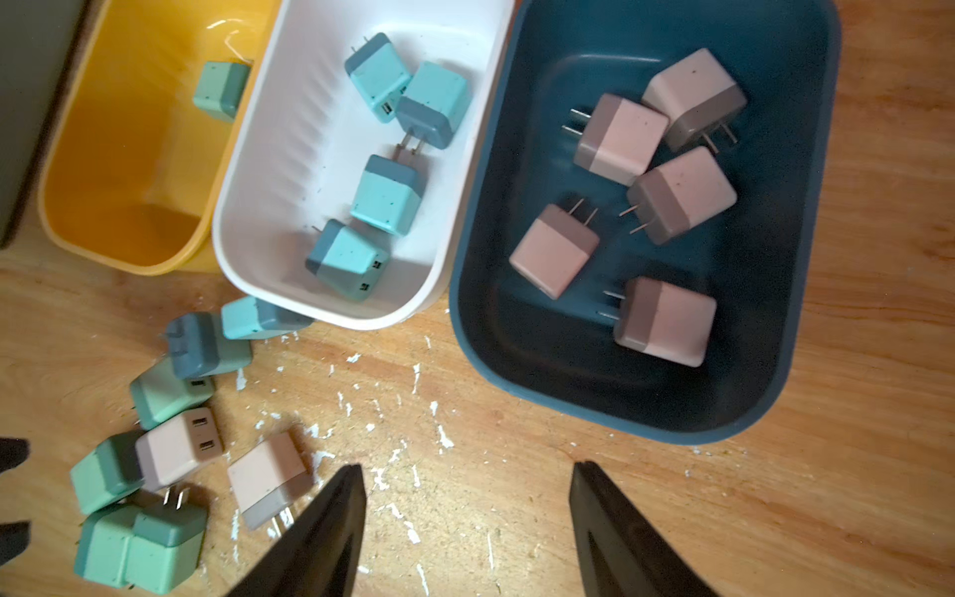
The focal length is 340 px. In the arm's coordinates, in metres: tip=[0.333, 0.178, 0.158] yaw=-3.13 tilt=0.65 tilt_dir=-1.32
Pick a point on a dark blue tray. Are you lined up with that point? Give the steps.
Dark blue tray: at (806, 207)
Going straight down, the gripper lands at: (505, 403)
Offset right in the image ≈ 0.148 m
Offset up in the image ≈ 0.097 m
Image right, in the arm's axes = (cos(yaw), sin(yaw)) = (cos(-3.13), sin(-3.13)) = (-1.000, -0.012)
Image up, in the arm's axes = (-sin(yaw), cos(yaw)) = (0.012, -1.000)
Move = offset right × image right + offset up × image up = 0.148 × (-1.000, -0.012) + 0.097 × (0.012, -1.000) = (-0.147, -0.099) m
Goal = tip + move = (0.333, 0.178) + (-0.147, -0.099) = (0.186, 0.079) m
Distance to move = √((-0.147)² + (-0.099)²) = 0.177 m
Lined up (within 0.02 m)? 0.177 ≥ 0.02, so no
